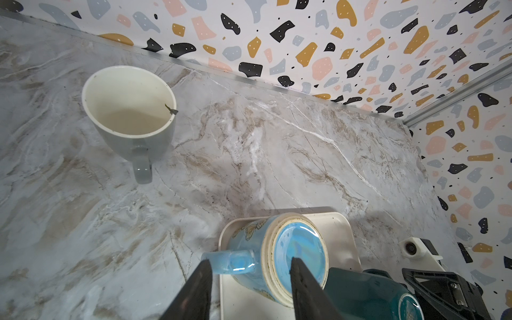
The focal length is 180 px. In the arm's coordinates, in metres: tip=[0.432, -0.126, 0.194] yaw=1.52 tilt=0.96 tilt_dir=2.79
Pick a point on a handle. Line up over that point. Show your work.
Handle: at (230, 262)
Going straight down, the gripper lands at: (198, 264)
Gap right in the image ≈ 0.016 m
Gap up in the image ≈ 0.003 m
Image right, in the arm's axes = (cos(yaw), sin(yaw)) = (cos(1.52), sin(1.52)) = (0.051, 0.999)
Image up, in the arm's axes = (-sin(yaw), cos(yaw)) = (-0.999, 0.051)
Move = gap right × image right + gap up × image up = 0.016 × (0.051, 0.999) + 0.003 × (-0.999, 0.051) = (-0.002, 0.016) m
Target = tip + move = (0.432, -0.126) + (-0.002, 0.016) = (0.430, -0.110) m
Length of the move = √((-0.002)² + 0.016²) = 0.016 m
Lined up already (within 0.02 m)? 0.016 < 0.02, so yes
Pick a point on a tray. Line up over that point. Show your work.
Tray: at (244, 304)
Going straight down, the gripper lands at: (198, 264)
Gap right in the image ≈ 0.069 m
Gap up in the image ≈ -0.049 m
Image right, in the arm's axes = (cos(yaw), sin(yaw)) = (cos(1.52), sin(1.52)) = (0.051, 0.999)
Image up, in the arm's axes = (-sin(yaw), cos(yaw)) = (-0.999, 0.051)
Move = gap right × image right + gap up × image up = 0.069 × (0.051, 0.999) + (-0.049) × (-0.999, 0.051) = (0.052, 0.066) m
Target = tip + move = (0.432, -0.126) + (0.052, 0.066) = (0.484, -0.060) m
Length of the move = √(0.052² + 0.066²) = 0.084 m
Lined up already (within 0.02 m)? 0.084 ≥ 0.02, so no
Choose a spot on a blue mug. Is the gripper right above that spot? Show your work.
Blue mug: at (264, 244)
Going straight down, the gripper lands at: (198, 264)
Gap right in the image ≈ 0.043 m
Gap up in the image ≈ 0.017 m
Image right, in the arm's axes = (cos(yaw), sin(yaw)) = (cos(1.52), sin(1.52)) = (0.051, 0.999)
Image up, in the arm's axes = (-sin(yaw), cos(yaw)) = (-0.999, 0.051)
Move = gap right × image right + gap up × image up = 0.043 × (0.051, 0.999) + 0.017 × (-0.999, 0.051) = (-0.015, 0.044) m
Target = tip + move = (0.432, -0.126) + (-0.015, 0.044) = (0.417, -0.082) m
Length of the move = √((-0.015)² + 0.044²) = 0.046 m
Lined up (within 0.02 m)? 0.046 ≥ 0.02, so no
